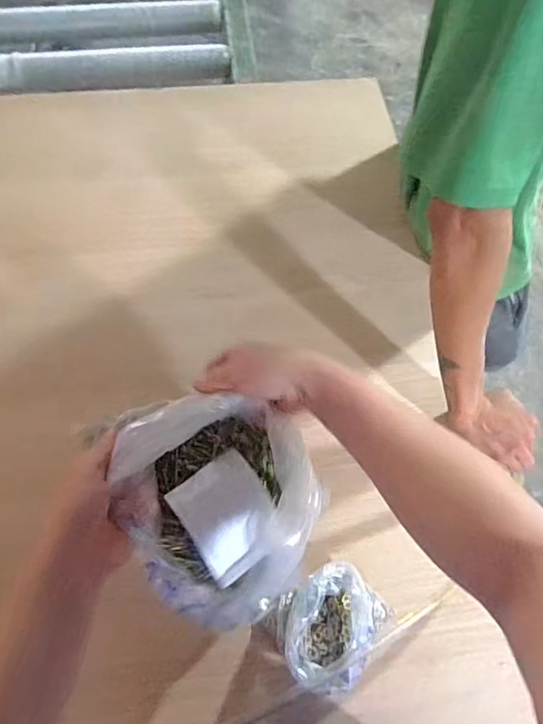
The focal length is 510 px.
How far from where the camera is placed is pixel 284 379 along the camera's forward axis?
426 millimetres

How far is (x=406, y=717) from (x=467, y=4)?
64.1 centimetres

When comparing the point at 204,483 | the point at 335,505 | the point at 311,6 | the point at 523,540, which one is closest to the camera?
the point at 523,540

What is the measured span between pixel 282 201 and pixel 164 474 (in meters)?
0.49

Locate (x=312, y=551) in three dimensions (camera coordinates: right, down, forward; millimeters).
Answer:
(47, 214, 576)

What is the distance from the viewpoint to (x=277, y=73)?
2356 millimetres

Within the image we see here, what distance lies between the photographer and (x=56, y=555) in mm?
372

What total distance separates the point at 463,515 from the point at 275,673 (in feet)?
1.00

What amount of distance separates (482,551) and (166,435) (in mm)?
255

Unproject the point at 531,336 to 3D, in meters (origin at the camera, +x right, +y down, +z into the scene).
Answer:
(0.825, -0.082, 1.617)

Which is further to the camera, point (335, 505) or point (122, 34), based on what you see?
point (122, 34)

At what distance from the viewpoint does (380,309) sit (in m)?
0.72

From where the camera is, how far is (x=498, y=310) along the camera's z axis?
84.7cm

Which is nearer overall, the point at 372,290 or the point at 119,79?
the point at 372,290

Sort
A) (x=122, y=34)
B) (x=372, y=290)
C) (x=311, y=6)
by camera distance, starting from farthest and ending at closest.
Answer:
1. (x=311, y=6)
2. (x=122, y=34)
3. (x=372, y=290)

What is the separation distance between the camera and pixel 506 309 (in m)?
0.85

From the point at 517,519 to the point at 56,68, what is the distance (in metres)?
1.13

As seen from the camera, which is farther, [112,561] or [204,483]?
[204,483]

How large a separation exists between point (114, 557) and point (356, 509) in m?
0.29

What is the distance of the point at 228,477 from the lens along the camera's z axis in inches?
18.10

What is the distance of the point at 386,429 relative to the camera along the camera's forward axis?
0.37 meters

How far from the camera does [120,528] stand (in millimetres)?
406

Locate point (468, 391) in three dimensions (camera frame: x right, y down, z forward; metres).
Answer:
(0.224, 0.033, 0.580)
